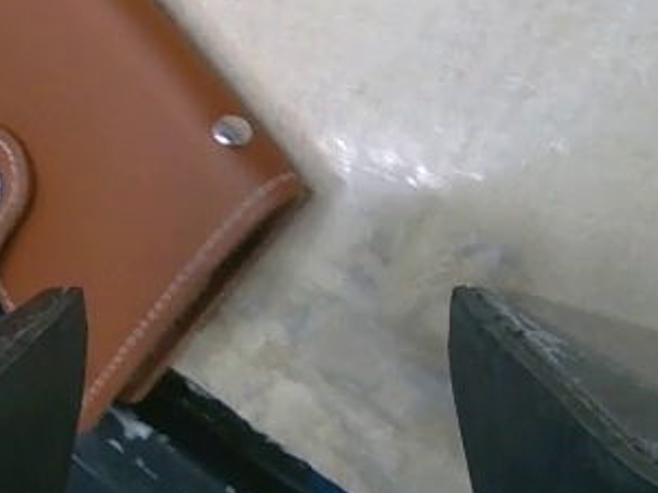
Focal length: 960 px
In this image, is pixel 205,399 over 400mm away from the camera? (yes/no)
No.
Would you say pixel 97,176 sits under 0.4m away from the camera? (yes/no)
Yes.
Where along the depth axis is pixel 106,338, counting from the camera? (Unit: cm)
19cm.
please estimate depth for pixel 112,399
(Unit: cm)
20cm.
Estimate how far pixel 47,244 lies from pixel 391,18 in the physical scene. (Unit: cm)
9cm.
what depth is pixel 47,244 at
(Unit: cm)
20cm.
